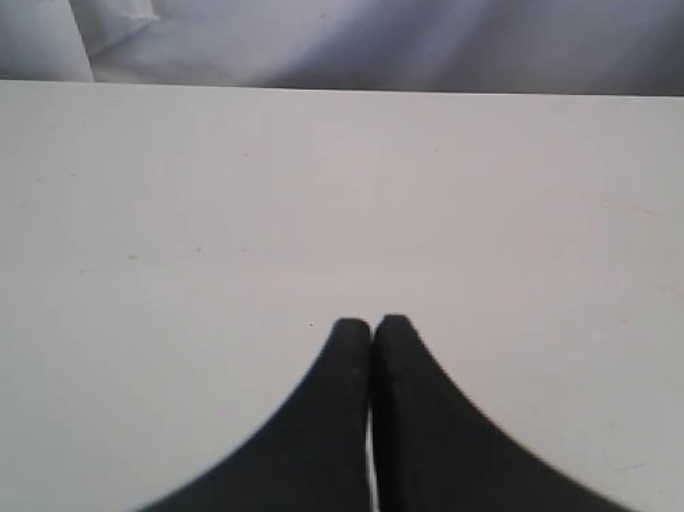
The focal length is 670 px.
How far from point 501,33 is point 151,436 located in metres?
0.680

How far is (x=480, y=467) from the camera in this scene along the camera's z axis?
2.77 inches

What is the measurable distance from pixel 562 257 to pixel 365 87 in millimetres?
474

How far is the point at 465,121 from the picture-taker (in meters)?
0.630

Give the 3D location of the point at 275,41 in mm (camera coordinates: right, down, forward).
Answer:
(-83, -268, 825)

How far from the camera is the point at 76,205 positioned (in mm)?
508

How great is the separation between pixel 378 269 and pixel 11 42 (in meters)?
0.596

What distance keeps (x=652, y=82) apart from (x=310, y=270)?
0.648 metres

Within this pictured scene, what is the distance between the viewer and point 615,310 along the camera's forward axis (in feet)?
1.346

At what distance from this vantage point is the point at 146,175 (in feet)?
1.788

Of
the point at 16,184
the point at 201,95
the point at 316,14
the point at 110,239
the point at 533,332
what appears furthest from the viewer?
the point at 316,14

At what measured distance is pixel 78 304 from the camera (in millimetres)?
417

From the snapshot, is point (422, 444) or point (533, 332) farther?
point (533, 332)

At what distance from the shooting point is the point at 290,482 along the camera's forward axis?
0.067 meters

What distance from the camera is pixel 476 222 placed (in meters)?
0.489

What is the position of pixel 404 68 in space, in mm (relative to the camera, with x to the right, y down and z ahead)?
(80, -241, 845)

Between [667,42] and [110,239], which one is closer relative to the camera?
[110,239]

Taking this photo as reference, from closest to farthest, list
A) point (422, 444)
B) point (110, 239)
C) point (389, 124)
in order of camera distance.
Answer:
point (422, 444), point (110, 239), point (389, 124)

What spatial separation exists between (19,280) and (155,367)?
0.418 feet

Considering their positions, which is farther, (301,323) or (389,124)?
(389,124)

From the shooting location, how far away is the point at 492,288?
1.397 feet

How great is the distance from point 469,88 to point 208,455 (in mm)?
670

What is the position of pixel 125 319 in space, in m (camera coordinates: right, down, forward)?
(-0.128, 0.037, 0.407)
